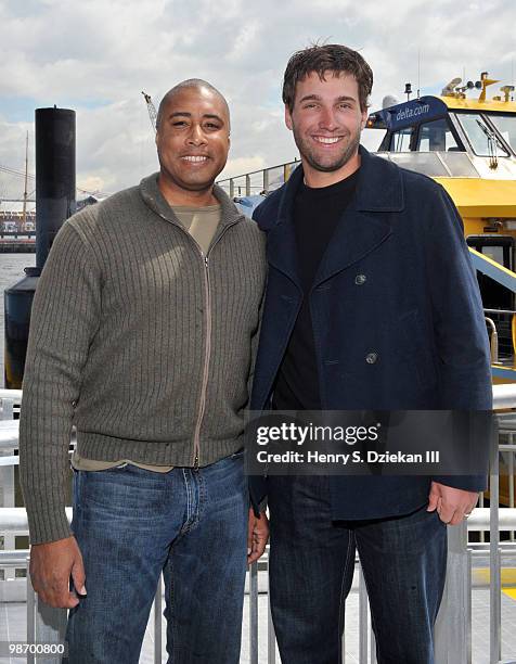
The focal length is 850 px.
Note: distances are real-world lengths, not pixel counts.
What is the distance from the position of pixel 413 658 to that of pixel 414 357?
3.13 ft

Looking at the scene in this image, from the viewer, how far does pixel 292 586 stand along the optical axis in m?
2.79

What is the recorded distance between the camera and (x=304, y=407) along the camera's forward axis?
9.09 feet

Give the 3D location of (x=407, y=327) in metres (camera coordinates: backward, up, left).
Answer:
(-2.66, 0.02, -0.47)

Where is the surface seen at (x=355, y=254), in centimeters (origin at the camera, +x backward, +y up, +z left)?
(-267, 24, -30)

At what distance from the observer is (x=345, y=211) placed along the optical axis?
277 cm

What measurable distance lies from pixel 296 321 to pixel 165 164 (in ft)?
2.16

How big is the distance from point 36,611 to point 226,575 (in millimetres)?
769

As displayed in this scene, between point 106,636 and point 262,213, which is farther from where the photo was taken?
point 262,213

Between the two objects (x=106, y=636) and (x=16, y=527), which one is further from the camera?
(x=16, y=527)

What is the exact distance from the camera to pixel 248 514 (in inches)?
112

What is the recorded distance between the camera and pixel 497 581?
129 inches

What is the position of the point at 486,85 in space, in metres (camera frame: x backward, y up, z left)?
(-15.41, 4.47, -4.14)

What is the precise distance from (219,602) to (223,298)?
952 mm

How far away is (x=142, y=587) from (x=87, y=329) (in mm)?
797

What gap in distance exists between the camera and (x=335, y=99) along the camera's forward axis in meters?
2.81

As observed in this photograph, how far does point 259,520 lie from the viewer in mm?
2945

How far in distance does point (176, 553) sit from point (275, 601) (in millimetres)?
406

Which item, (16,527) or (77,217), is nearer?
(77,217)

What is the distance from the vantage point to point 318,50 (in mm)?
2824

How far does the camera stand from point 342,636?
2.90 metres
